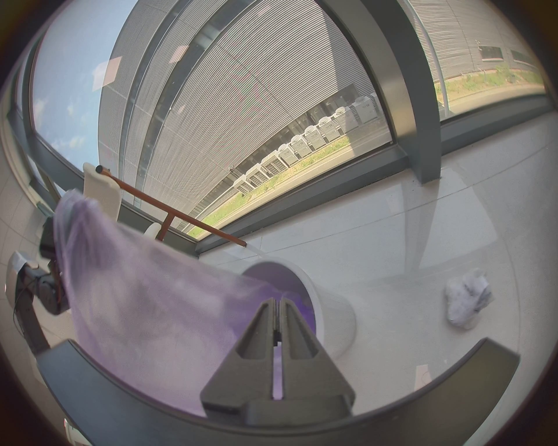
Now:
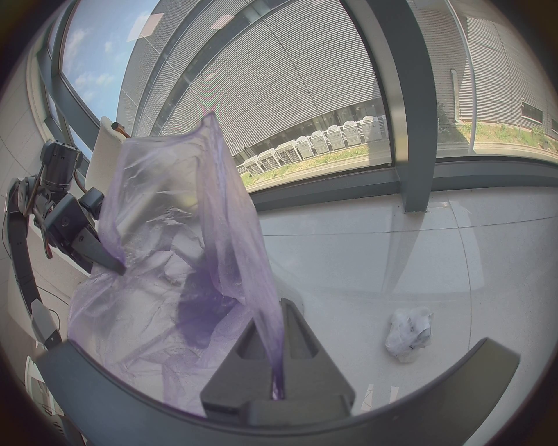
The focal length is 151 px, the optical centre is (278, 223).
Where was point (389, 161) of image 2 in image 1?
[389, 140]
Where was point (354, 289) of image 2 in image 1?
[400, 276]
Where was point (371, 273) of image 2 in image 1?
[412, 253]
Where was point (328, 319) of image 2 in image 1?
[384, 315]
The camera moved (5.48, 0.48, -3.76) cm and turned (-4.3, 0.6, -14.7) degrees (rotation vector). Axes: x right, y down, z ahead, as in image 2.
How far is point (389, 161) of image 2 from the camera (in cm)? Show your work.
Same point in image 1: (389, 140)
Lens distortion: too large to triangulate
Depth by eye ≈ 39.6 cm
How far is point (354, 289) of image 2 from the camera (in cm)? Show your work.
Same point in image 1: (400, 276)
Lens distortion: too large to triangulate
Depth by eye ≈ 32.8 cm
